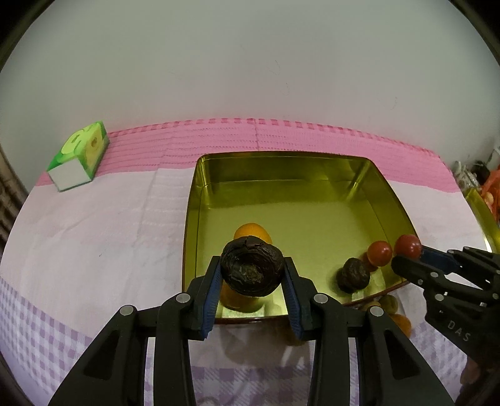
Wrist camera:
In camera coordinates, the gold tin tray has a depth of ten inches.
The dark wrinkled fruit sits four inches from the camera.
